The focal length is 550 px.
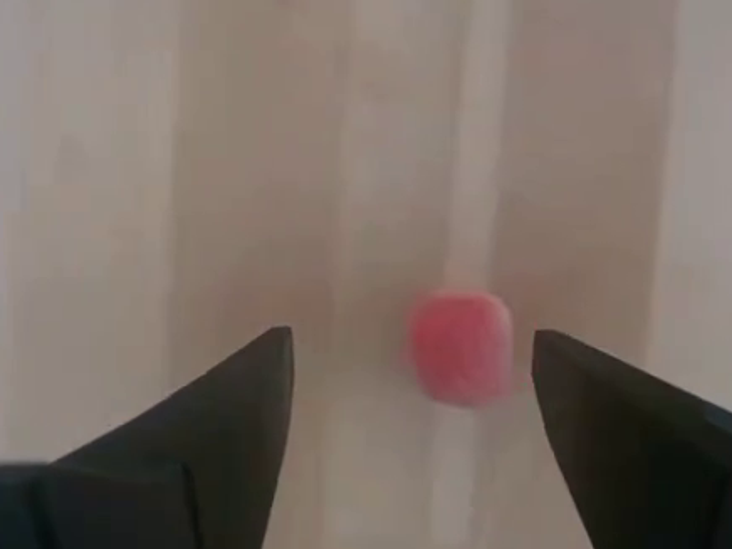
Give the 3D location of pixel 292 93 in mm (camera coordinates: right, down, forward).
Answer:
(-23, -56, 167)

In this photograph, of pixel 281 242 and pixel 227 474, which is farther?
pixel 281 242

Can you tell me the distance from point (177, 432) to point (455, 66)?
141mm

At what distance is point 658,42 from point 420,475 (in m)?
0.15

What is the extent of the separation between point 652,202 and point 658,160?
13 mm

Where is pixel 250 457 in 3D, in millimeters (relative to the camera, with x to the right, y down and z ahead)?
(-18, 28, 84)

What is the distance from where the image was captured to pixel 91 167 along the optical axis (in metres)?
0.17

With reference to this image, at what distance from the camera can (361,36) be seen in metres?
0.17

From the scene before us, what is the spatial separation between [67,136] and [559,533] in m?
0.20

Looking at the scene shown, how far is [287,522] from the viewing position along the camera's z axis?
0.17m

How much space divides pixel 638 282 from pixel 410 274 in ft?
0.23

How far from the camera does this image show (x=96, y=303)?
0.553 ft

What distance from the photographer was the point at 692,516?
63 millimetres

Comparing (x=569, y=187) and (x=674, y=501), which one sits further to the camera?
(x=569, y=187)

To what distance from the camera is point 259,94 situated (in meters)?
0.17

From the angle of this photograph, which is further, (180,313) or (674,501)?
(180,313)

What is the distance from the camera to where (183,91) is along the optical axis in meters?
0.17

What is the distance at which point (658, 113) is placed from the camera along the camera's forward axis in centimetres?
16.9

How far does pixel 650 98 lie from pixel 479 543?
14.8 cm

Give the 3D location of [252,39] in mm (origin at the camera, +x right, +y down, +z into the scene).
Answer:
(-35, -72, 164)

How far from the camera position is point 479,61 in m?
0.17
